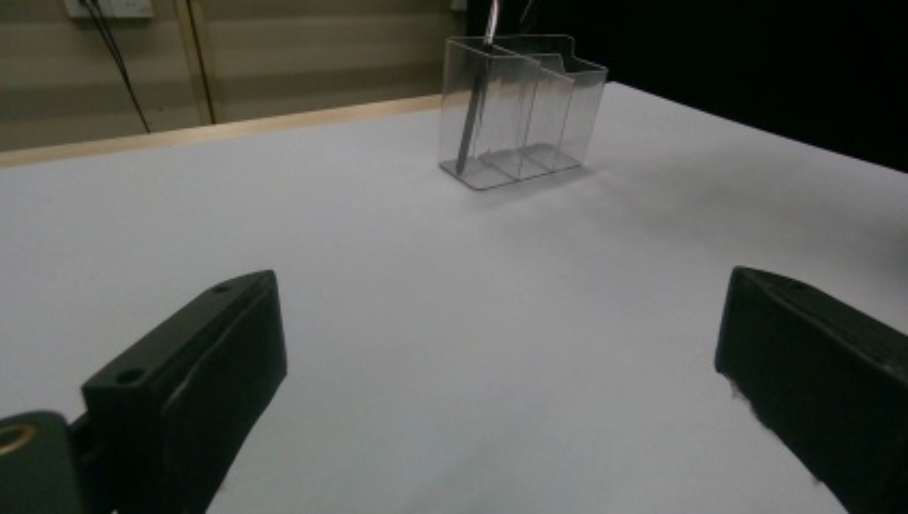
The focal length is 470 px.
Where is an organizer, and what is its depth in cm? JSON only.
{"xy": [521, 91], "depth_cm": 32.9}
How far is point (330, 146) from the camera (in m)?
0.41
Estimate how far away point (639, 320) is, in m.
0.26
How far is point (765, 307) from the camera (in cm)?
7.8
